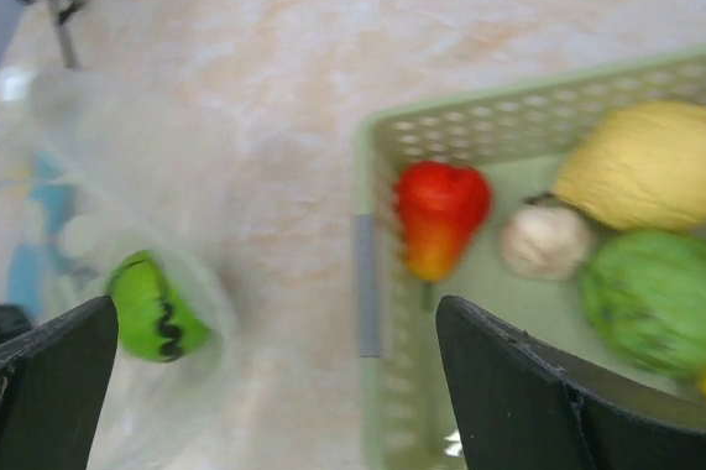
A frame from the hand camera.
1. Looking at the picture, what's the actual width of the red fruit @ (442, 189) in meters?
0.05 metres or so.
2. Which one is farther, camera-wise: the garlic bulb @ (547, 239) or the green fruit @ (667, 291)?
It would be the garlic bulb.
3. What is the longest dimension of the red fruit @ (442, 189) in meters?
Around 0.07 metres long.
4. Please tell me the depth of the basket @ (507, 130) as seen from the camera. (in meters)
The depth is 0.33 metres.
